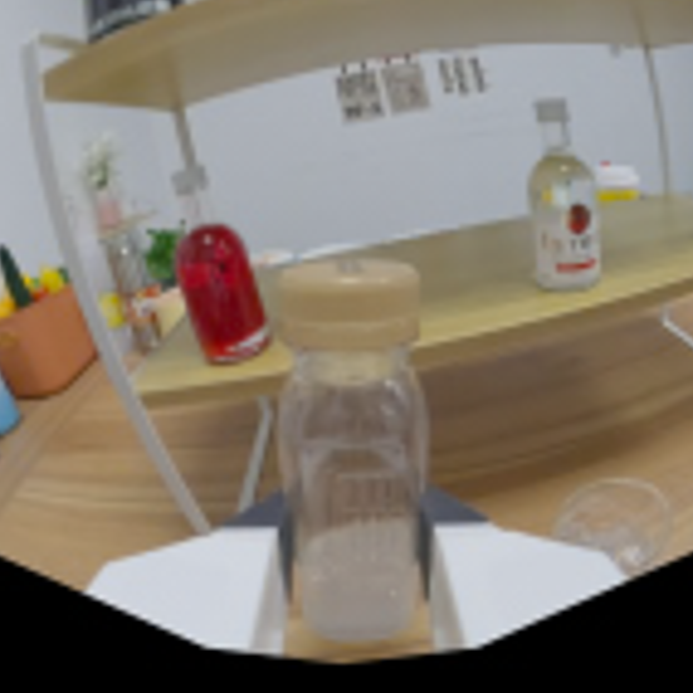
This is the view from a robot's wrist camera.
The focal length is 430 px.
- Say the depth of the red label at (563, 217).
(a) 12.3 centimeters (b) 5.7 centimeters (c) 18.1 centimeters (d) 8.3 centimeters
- c
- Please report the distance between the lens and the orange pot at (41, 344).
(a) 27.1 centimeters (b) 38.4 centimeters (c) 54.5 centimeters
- c
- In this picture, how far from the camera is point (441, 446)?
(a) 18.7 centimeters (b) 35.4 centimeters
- b
